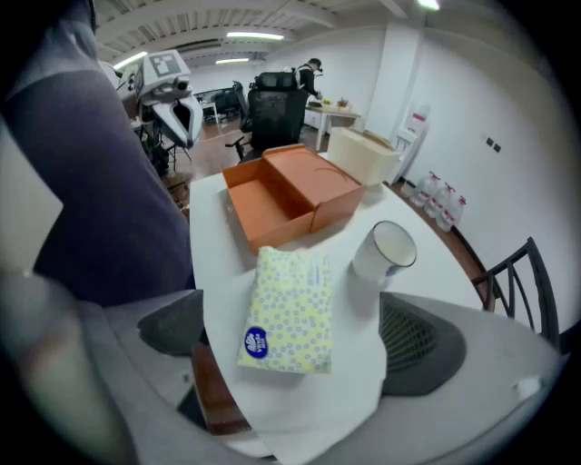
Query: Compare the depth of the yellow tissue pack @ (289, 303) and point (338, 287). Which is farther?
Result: Point (338, 287)
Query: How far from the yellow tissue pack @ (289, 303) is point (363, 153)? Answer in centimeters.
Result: Approximately 38.0 centimeters
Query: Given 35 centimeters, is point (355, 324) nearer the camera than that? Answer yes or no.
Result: Yes
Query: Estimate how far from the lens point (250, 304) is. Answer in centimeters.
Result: Approximately 12.1 centimeters
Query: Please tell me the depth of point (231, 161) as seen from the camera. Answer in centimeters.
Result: Approximately 182.3 centimeters
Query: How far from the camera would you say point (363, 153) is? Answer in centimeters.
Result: Approximately 30.7 centimeters
